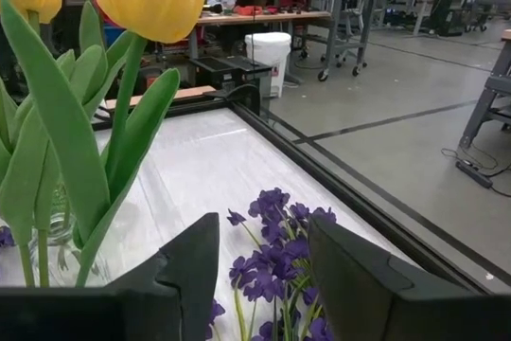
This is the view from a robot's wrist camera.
<question>To approach the green stem at pixel x=24, y=250 from the side away from the yellow tulip at pixel x=161, y=19, do I come in from the right or left, in the camera view?</question>
<answer>left</answer>
<question>Taking the gripper as zero, is the green stem at pixel x=24, y=250's sideways error toward the camera's right or left?</question>
<answer>left</answer>
<question>With view-space z negative in front of the camera, would the green stem at pixel x=24, y=250 or the yellow tulip at pixel x=161, y=19 have a z of greater magnitude? Answer the yellow tulip at pixel x=161, y=19 or the green stem at pixel x=24, y=250.</question>
<answer>the green stem</answer>
<question>In a depth image where larger numbers mean farther from the camera, which would have the smaller value, the yellow tulip at pixel x=161, y=19 or the green stem at pixel x=24, y=250?</question>
<answer>the yellow tulip</answer>
<question>Suppose the yellow tulip at pixel x=161, y=19 gets flicked horizontally so it leaves the picture as soon as possible. Does it go right or left?</question>
<answer>left</answer>
